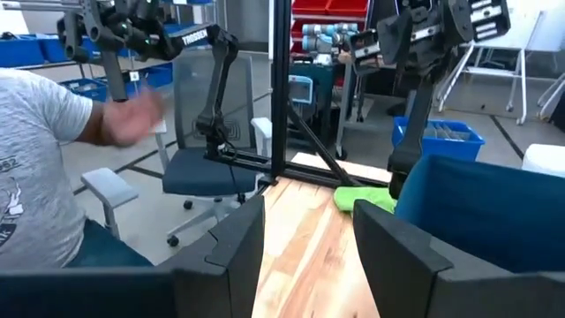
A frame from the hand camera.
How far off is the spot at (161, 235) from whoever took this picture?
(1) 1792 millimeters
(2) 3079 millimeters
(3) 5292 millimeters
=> (1) 1792 millimeters
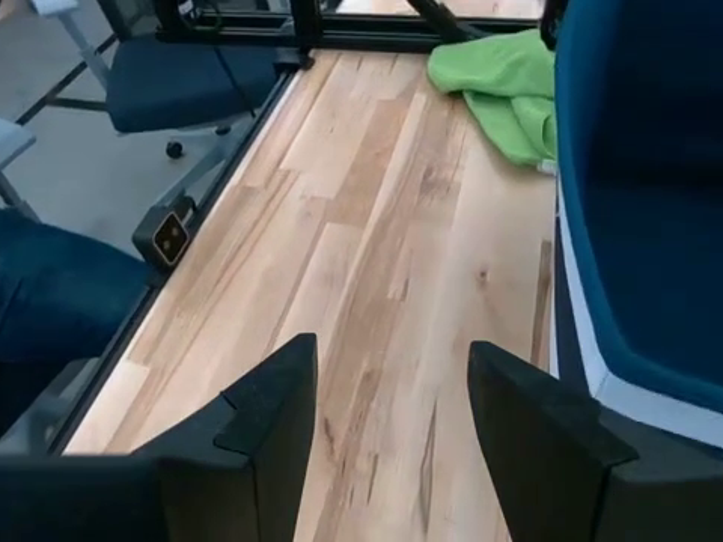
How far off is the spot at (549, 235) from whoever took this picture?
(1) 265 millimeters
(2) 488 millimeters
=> (2) 488 millimeters
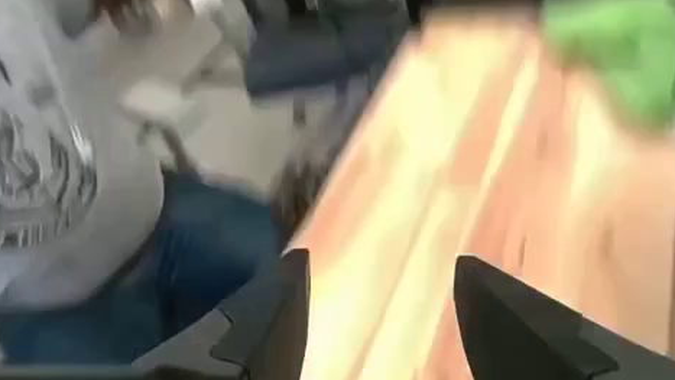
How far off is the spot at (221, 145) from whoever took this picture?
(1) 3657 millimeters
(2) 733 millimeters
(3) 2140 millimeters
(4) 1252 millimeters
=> (3) 2140 millimeters
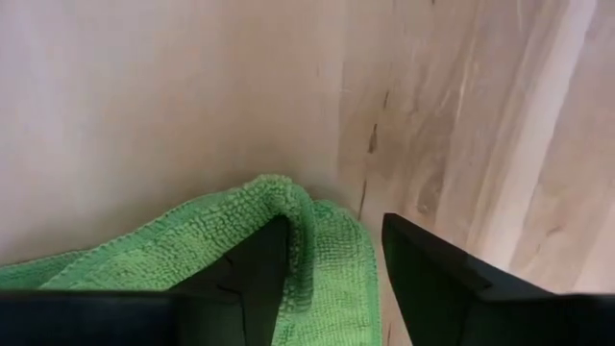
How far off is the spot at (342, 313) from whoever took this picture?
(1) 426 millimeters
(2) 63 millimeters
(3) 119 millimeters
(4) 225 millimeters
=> (3) 119 millimeters
